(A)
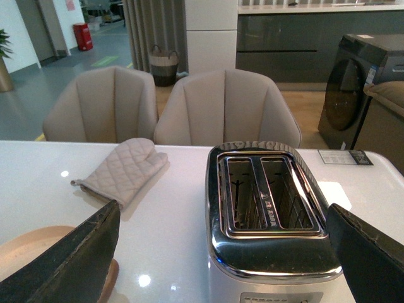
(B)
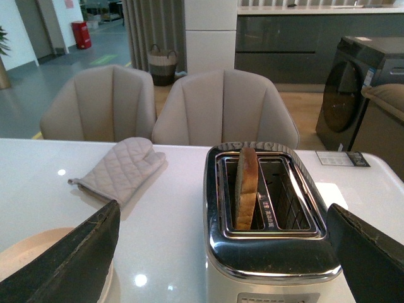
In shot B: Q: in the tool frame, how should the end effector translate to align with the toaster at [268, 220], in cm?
Right by 6.9cm / down by 14.5cm.
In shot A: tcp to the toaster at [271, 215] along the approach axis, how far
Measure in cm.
14.8cm.
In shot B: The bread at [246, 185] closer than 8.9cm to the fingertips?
No.
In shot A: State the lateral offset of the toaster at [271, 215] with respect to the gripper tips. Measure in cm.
Right by 7.5cm.
